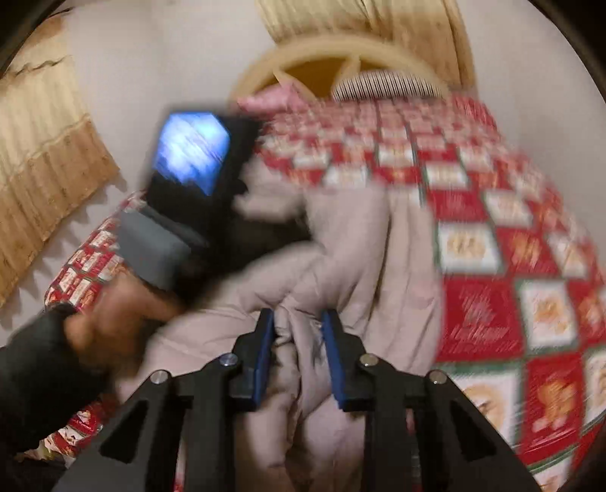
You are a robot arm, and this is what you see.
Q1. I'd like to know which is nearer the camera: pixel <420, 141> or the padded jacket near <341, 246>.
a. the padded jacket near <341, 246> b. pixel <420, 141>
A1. a. the padded jacket near <341, 246>

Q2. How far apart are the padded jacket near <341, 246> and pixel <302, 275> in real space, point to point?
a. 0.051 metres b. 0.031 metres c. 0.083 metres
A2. b. 0.031 metres

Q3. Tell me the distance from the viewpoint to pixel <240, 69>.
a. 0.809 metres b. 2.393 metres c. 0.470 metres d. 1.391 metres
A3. d. 1.391 metres

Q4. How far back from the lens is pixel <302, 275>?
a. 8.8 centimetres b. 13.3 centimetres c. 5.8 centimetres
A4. b. 13.3 centimetres

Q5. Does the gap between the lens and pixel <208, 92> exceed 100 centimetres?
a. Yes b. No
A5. a. Yes

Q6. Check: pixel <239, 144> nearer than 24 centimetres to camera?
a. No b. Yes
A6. b. Yes

